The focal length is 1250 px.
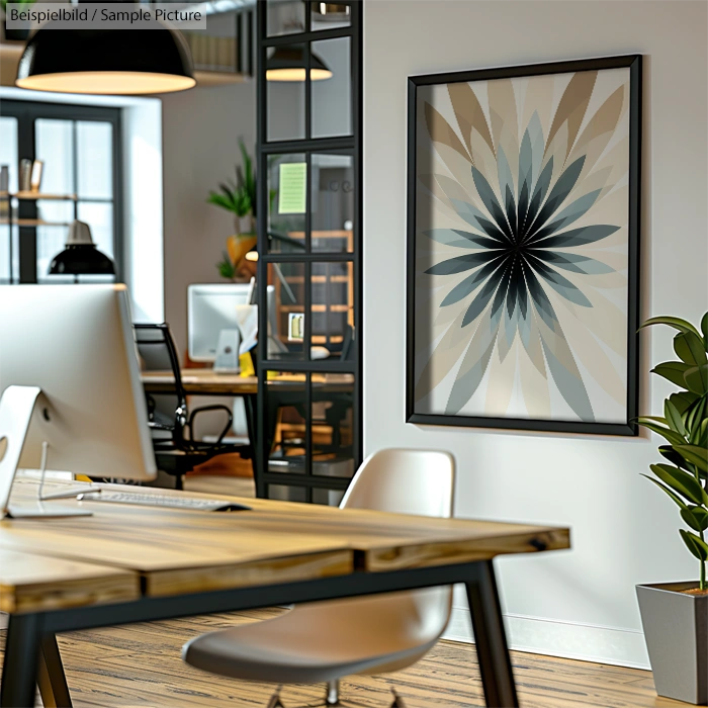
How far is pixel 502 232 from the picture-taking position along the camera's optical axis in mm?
4355

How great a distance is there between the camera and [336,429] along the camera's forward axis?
4855 mm

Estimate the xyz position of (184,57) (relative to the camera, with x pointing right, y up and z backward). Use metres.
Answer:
(-0.49, 0.87, -3.63)

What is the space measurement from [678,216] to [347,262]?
133 cm

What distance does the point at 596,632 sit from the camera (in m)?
4.19

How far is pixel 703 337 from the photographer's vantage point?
3.73m

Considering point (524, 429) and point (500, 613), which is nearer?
point (500, 613)

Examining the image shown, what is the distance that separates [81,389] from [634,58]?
94.2 inches

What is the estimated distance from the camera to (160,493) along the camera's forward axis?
2.92m

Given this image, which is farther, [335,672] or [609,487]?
[609,487]

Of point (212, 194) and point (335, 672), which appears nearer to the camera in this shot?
point (335, 672)

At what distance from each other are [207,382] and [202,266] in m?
3.27

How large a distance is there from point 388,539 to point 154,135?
305 inches

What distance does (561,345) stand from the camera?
4.24 m

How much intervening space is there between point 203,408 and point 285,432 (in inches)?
77.3

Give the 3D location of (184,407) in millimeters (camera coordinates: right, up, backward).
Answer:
(-908, -284, -6676)

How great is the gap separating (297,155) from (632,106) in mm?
1442

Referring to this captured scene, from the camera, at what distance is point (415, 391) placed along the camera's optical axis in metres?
4.55

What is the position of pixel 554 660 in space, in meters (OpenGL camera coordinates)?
(0.68, -1.03, -4.20)

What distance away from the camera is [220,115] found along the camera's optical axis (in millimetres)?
9781

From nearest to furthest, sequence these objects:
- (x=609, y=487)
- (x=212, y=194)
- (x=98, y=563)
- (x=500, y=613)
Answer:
(x=98, y=563) < (x=500, y=613) < (x=609, y=487) < (x=212, y=194)

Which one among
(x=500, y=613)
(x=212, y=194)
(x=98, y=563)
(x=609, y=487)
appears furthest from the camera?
(x=212, y=194)

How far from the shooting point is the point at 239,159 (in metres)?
9.83
